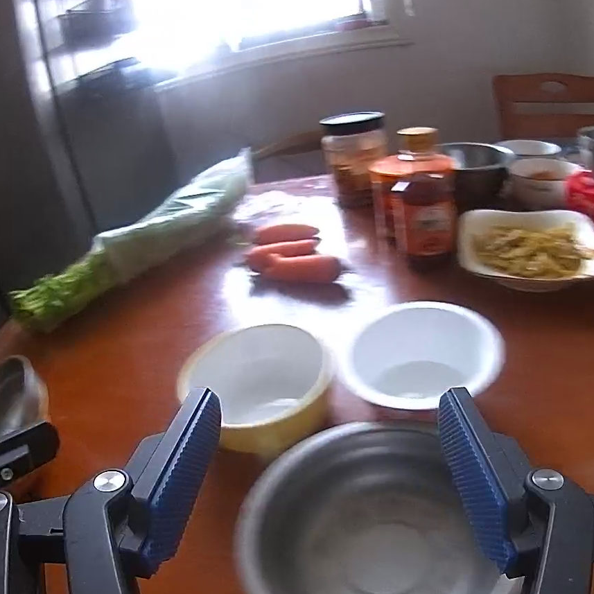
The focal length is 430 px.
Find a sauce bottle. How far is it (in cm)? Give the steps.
Position in the image: (423, 205)
Edges: (421, 172), (429, 268)
Size in pixels = sqrt((429 - 421)**2 + (268 - 172)**2) = 96 px
Real size ~ 10.3 cm
Distance from the camera = focal length * real size / size in pixels = 430 * 10.3 / 96 = 46.1 cm
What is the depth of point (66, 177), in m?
0.91
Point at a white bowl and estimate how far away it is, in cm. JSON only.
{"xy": [423, 348], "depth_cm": 32.9}
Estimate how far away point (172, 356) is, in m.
0.40
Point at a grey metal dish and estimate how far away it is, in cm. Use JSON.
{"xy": [362, 565], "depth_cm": 20.3}
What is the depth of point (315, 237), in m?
0.57
